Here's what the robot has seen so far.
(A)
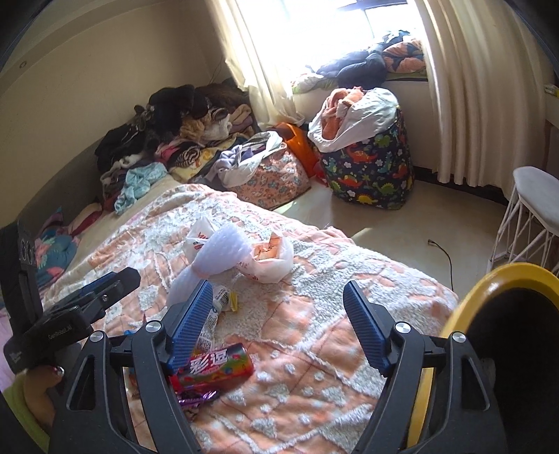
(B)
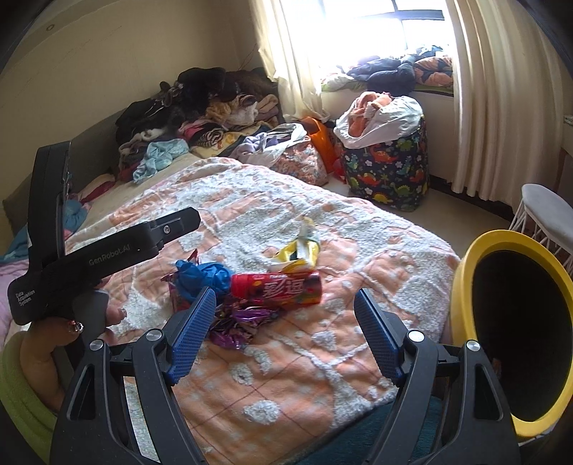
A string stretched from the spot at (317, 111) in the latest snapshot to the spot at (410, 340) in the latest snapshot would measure 182 centimeters.
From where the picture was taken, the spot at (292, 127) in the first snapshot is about 144 centimeters away.
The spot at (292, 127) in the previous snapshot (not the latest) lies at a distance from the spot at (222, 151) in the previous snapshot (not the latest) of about 57 centimeters.
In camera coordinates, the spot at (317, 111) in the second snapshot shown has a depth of 155 centimeters.
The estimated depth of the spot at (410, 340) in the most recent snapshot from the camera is 7 centimeters.
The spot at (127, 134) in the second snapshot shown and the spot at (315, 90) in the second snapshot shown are 153 centimeters apart.
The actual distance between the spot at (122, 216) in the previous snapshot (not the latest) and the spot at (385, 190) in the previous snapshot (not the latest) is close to 139 centimeters.
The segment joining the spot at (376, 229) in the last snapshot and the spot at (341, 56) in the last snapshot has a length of 202 centimeters.
